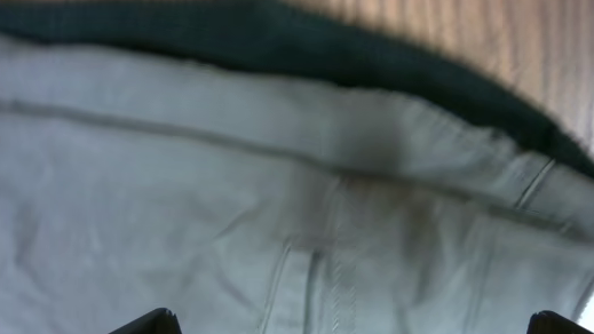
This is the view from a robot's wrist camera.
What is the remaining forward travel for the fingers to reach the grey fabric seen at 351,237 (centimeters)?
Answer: 6.1
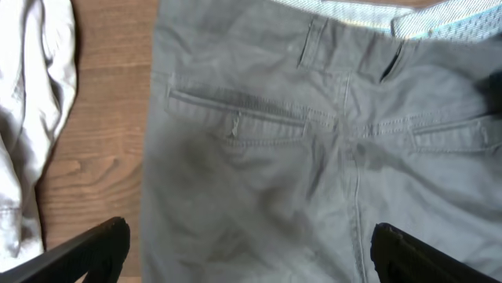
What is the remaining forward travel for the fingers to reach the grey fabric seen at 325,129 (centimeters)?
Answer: 16.2
